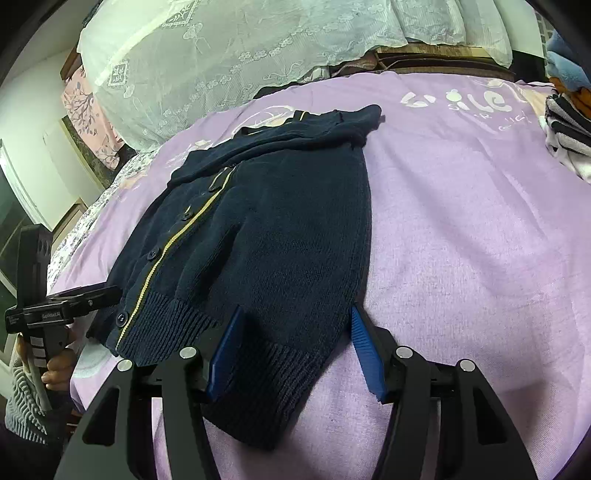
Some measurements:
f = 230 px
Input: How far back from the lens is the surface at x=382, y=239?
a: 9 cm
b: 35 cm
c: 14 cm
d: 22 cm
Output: c
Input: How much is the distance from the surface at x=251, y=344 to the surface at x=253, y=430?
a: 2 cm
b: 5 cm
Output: b
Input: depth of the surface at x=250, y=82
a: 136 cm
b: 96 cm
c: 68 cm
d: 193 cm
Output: c
